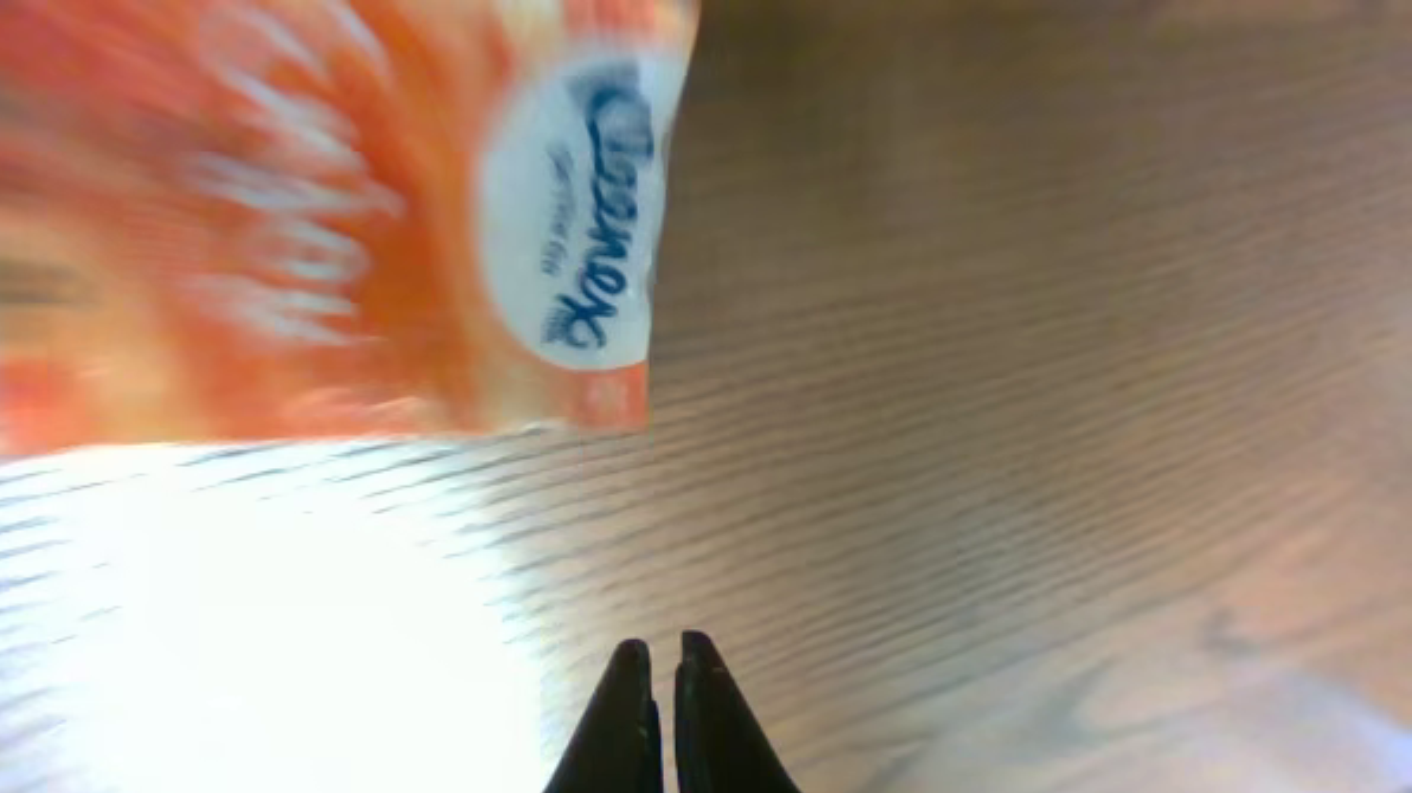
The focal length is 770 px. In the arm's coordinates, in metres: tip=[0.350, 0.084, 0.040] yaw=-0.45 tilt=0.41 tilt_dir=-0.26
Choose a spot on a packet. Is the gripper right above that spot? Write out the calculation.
Packet: pixel (240, 204)
Where the gripper would land: (538, 529)
Error right in the picture ~ -0.039 m
Error up in the picture ~ 0.058 m
Picture right, in the arm's axes = (cos(yaw), sin(yaw)) = (cos(-0.45), sin(-0.45)) = (0.900, -0.435)
Picture up, in the arm's axes = (-sin(yaw), cos(yaw)) = (0.435, 0.900)
Move = error right * picture right + error up * picture up = -0.039 * (0.900, -0.435) + 0.058 * (0.435, 0.900) = (-0.010, 0.069) m
New position = tip + move = (0.350, 0.084) + (-0.010, 0.069) = (0.340, 0.153) m
Length of the move = sqrt((-0.010)**2 + 0.069**2) = 0.070 m
Lined up (within 0.02 m)? 0.070 >= 0.02, so no
